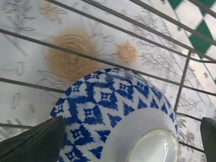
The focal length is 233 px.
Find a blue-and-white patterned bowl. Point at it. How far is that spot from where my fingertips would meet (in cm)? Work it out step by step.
Where the fingertips would meet: at (131, 121), depth ≈ 14.9 cm
Blue-and-white patterned bowl: at (118, 133), depth ≈ 13.8 cm
Ahead = object depth - fingertip depth = 13.8 - 14.9 = -1.1 cm
Right of the fingertips ≈ -0.8 cm
Down from the fingertips ≈ 0.6 cm
Total distance = √(ahead² + right² + down²) = √((-1.1)² + (-0.8)² + 0.6²) = 1.5 cm
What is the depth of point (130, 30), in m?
0.229
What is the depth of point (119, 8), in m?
0.219
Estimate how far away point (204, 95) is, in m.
0.309
